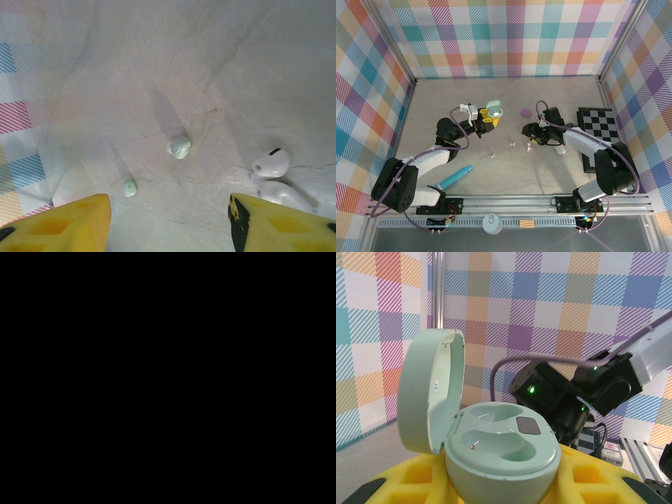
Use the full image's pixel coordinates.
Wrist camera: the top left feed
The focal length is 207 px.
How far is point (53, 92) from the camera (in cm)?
40.3
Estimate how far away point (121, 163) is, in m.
0.28
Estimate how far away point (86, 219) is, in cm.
6.9
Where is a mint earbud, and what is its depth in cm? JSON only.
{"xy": [179, 147], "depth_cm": 18.1}
